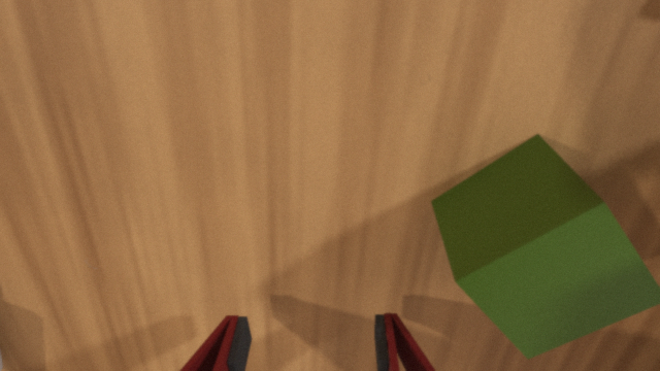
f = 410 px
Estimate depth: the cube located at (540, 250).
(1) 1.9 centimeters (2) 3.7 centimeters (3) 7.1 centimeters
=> 3
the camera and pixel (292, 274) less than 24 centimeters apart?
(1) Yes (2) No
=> 1
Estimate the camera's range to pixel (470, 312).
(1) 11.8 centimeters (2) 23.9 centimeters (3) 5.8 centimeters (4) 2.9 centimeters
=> 1
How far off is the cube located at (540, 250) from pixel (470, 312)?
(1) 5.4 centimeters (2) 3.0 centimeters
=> 1
